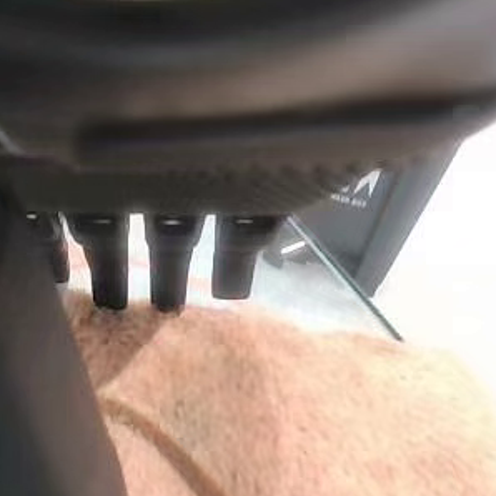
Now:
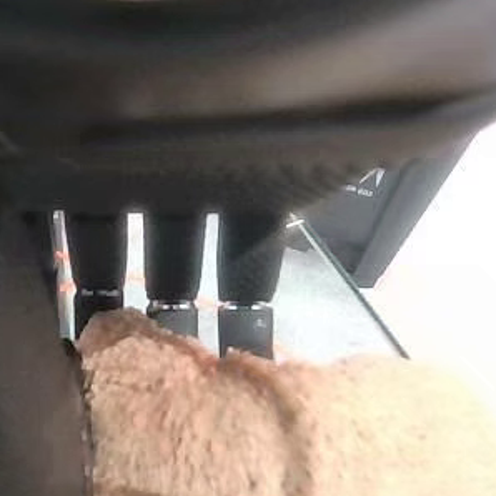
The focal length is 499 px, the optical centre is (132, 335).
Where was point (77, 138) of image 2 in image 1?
on the gripper
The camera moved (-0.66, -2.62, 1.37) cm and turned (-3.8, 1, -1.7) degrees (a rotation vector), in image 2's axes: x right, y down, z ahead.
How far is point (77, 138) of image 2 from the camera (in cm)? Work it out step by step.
Same point in image 1: it moves with the camera, so can't triangulate
Estimated depth ≈ 5.6 cm
